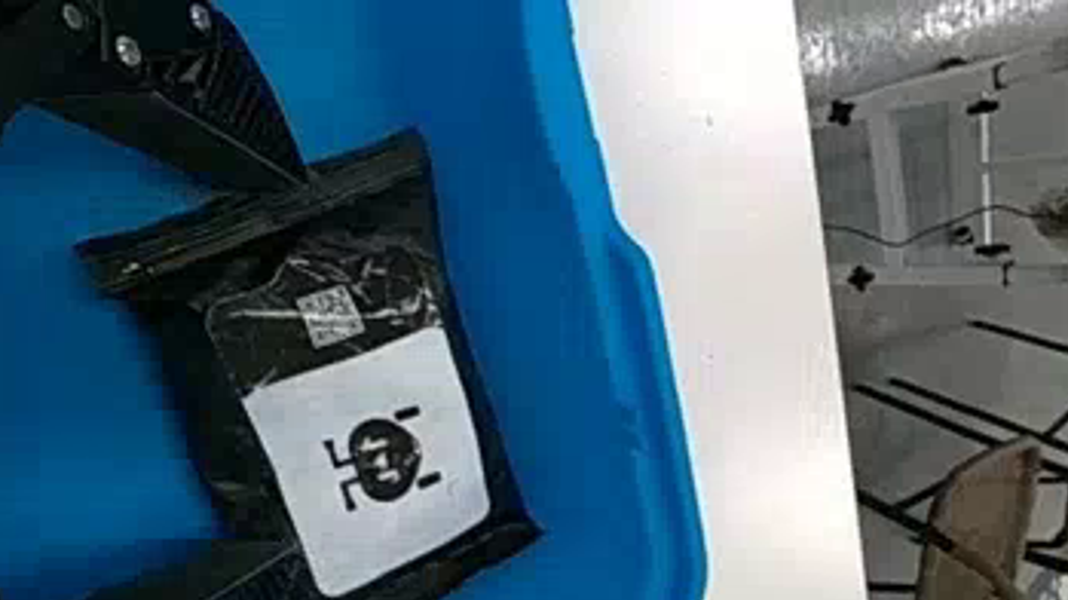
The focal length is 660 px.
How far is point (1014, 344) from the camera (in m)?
2.25
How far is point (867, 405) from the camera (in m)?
1.78
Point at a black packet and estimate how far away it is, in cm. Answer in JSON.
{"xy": [283, 286], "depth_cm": 17.1}
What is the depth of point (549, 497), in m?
0.23
